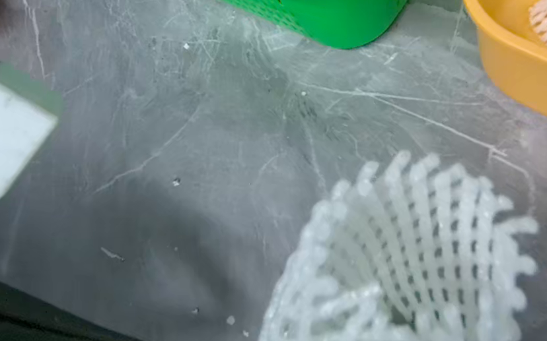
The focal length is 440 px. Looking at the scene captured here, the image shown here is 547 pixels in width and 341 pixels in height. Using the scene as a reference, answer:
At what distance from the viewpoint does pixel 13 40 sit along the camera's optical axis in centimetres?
42.4

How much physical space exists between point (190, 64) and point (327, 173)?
0.14m

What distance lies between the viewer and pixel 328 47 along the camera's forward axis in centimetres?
28.2

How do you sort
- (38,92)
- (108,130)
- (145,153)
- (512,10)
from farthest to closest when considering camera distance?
(108,130) → (145,153) → (512,10) → (38,92)

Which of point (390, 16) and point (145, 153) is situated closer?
point (390, 16)

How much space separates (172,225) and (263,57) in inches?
4.69

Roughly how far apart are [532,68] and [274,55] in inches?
6.90

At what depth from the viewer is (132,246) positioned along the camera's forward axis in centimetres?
29.0

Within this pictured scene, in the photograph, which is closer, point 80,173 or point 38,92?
point 38,92

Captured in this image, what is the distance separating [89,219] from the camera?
0.31m

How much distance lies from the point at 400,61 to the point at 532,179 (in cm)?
10.5

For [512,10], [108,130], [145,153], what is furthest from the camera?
[108,130]

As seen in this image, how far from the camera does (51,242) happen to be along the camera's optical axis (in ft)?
1.04

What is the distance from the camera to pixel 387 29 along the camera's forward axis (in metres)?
0.28

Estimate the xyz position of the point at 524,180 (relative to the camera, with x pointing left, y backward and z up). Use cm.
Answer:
(-13.2, -21.1, -0.5)

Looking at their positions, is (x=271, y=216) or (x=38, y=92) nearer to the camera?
(x=38, y=92)

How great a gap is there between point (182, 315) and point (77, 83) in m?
0.20

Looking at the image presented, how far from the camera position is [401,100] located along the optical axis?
25.7cm

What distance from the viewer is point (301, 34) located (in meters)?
0.29

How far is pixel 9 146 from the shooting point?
136 mm

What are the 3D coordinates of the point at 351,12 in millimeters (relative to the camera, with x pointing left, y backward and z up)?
(-45, -238, 82)

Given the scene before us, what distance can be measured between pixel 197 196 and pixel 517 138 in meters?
0.19

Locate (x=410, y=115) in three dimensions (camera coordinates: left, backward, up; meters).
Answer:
(-0.083, -0.251, 0.030)
